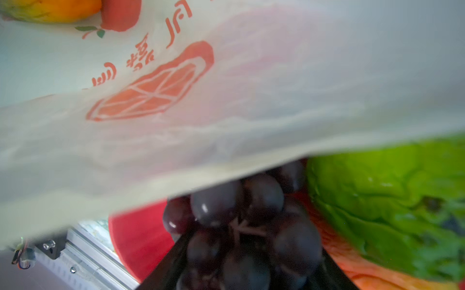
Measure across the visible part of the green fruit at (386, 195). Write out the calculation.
Real size ≈ 4.6 cm
Endpoints: (386, 148), (386, 267)
Size in pixels = 267 - 148 = 119 px
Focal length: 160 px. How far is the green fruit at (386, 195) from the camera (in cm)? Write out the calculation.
Depth = focal length * real size / size in pixels = 160 * 4.6 / 119 = 6.2 cm
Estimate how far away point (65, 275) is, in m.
0.256
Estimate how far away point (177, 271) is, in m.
0.065
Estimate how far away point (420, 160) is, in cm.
5.5
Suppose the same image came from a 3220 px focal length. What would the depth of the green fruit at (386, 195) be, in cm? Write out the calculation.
Depth = focal length * real size / size in pixels = 3220 * 4.6 / 119 = 124.5 cm
